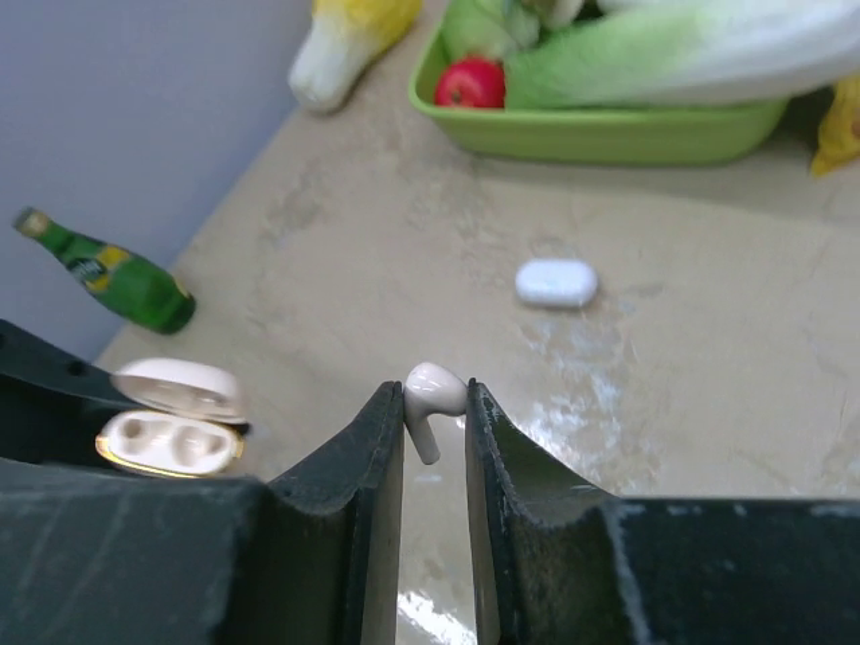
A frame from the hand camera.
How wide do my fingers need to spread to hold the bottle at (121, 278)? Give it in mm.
about 53 millimetres
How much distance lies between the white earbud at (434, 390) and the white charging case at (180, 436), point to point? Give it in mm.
about 116 millimetres
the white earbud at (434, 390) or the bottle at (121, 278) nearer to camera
the white earbud
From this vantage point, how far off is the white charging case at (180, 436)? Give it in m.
about 0.196 metres
